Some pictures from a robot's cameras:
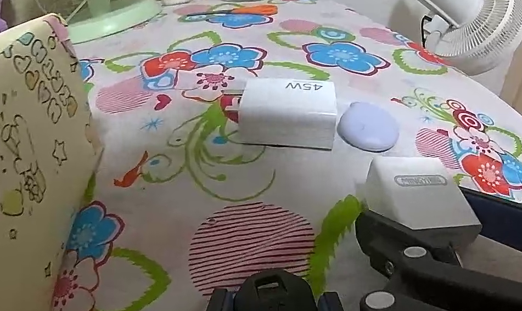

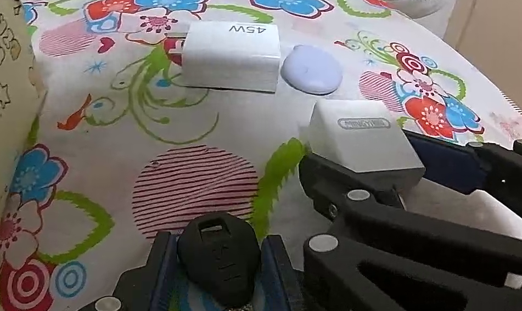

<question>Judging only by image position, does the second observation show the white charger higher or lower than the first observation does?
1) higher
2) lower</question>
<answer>1</answer>
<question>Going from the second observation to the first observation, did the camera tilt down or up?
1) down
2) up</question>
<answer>2</answer>
